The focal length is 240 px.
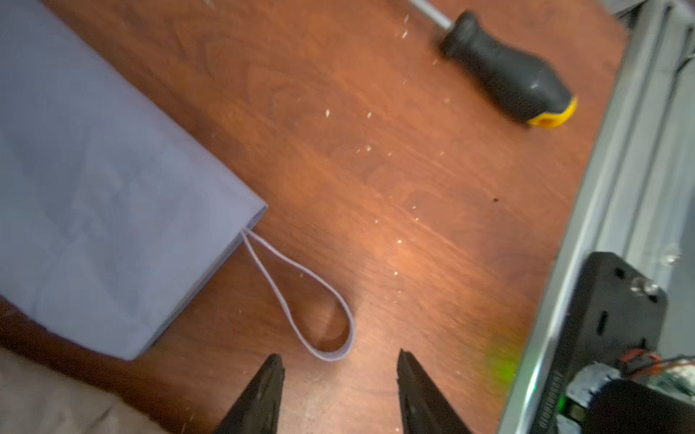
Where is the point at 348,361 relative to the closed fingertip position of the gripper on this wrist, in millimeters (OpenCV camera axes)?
(3, 16, 31)

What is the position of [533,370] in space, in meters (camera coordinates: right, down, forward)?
(0.123, 0.088, 0.156)

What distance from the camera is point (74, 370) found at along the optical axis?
100mm

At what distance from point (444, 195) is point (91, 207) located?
6.86 inches

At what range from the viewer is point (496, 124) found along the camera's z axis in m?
0.164

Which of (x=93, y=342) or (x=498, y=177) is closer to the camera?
(x=93, y=342)

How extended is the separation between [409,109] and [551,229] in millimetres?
129

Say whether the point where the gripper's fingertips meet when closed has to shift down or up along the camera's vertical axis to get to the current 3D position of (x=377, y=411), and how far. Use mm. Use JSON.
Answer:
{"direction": "down", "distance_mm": 42}

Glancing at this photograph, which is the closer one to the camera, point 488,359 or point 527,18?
point 488,359

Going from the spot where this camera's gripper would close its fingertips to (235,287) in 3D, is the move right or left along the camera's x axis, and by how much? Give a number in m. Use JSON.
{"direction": "left", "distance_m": 0.050}

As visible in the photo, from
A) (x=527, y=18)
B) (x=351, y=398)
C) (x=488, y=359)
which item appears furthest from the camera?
(x=527, y=18)

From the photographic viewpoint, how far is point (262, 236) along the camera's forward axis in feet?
0.399

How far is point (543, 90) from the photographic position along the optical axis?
14.9 centimetres

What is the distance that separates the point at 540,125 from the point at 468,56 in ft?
0.219

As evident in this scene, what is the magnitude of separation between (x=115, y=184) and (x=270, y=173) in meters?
0.063

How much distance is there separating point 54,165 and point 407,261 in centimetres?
16.4

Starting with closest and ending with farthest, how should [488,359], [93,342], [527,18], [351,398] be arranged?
[93,342] → [351,398] → [488,359] → [527,18]

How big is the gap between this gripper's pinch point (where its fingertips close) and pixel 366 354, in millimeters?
39

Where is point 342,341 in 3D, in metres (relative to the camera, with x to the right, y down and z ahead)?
(0.000, 0.058, 0.127)

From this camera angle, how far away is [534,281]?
16.5cm

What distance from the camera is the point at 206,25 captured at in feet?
0.402

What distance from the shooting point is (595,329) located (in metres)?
0.157

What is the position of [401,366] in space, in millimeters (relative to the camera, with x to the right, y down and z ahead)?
(22, 48, 88)

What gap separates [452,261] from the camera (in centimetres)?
14.7

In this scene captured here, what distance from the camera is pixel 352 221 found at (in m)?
0.132

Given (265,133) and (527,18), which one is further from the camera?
(527,18)

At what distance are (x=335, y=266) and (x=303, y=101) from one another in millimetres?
86
